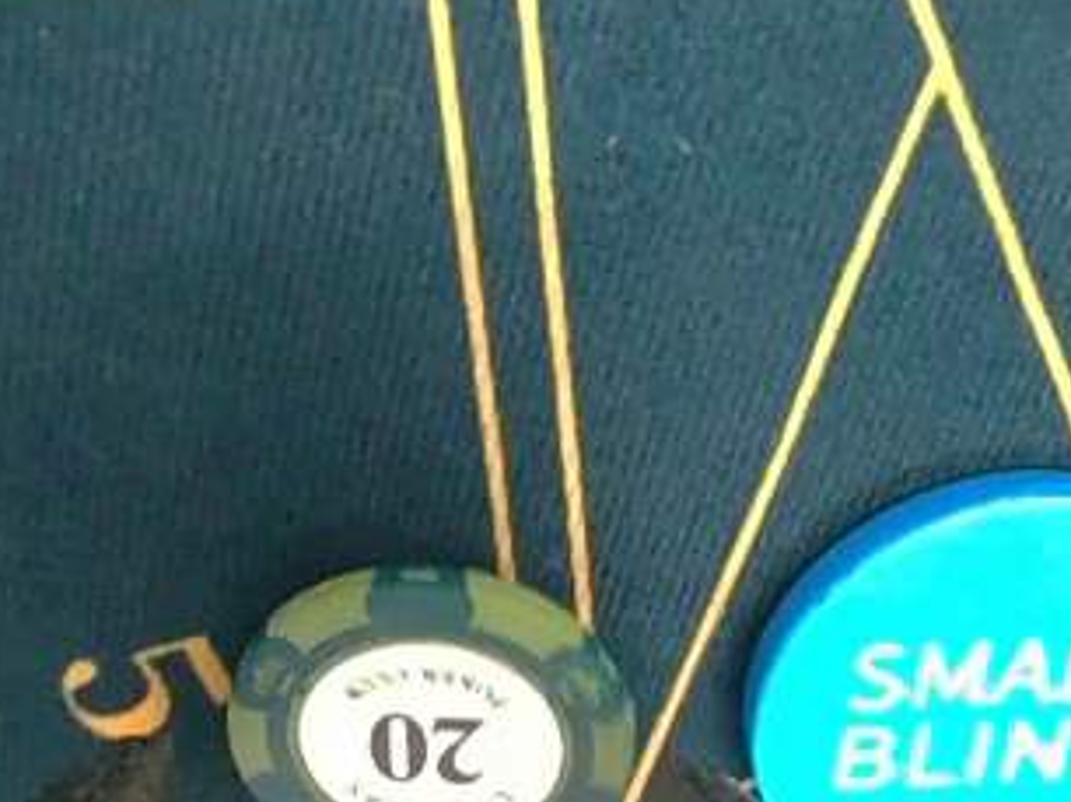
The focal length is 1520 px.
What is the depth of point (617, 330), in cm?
13.4
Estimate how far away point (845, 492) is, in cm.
14.4
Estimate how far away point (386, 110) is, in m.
0.12
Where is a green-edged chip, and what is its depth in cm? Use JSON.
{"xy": [428, 705], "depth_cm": 14.6}
